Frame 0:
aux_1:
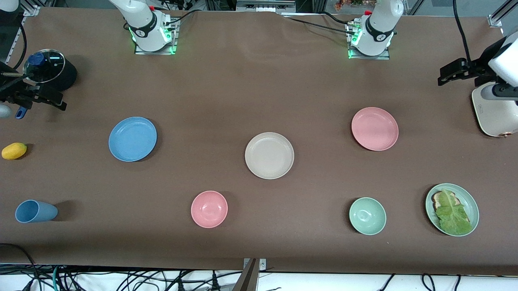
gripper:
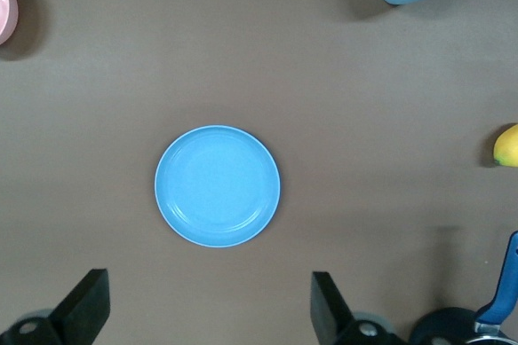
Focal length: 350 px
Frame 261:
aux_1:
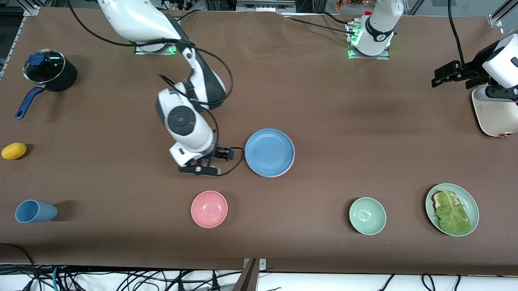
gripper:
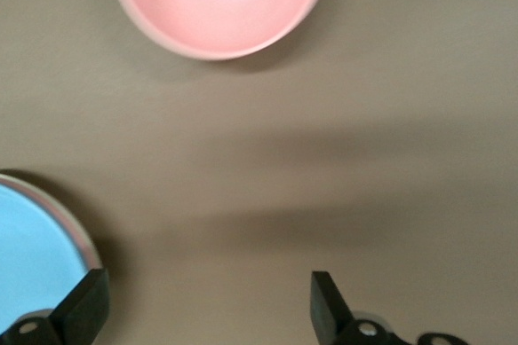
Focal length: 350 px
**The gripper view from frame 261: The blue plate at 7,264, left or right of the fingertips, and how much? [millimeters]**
I'd say 190mm to the left.

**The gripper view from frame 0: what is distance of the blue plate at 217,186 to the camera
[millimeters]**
Depth: 566mm.

